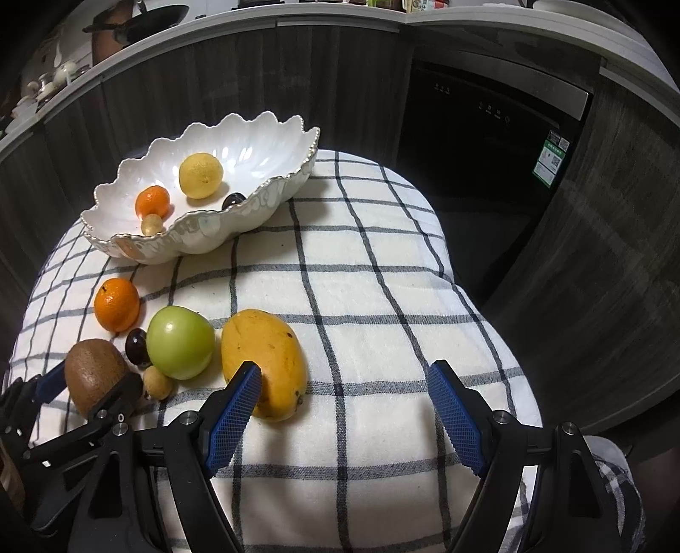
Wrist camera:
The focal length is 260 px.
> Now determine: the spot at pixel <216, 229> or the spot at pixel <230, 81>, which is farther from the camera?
The spot at pixel <230, 81>.
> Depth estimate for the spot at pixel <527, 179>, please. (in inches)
About 12.9 inches.
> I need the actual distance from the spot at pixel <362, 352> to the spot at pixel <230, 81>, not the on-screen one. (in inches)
About 32.8 inches.
